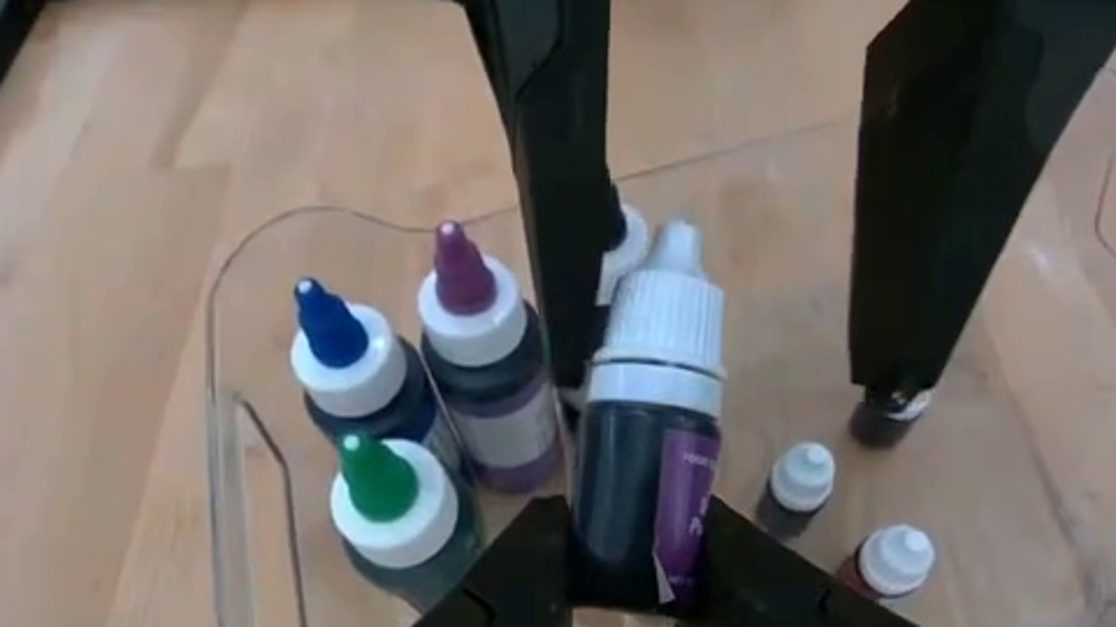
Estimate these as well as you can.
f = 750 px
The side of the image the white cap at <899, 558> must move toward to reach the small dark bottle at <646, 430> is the left.
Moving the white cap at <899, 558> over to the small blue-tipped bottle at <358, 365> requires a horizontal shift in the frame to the left.
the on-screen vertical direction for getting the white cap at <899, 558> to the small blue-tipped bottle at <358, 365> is up
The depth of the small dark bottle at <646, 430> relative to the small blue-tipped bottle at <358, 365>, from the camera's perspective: closer.
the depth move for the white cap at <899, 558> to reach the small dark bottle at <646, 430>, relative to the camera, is closer
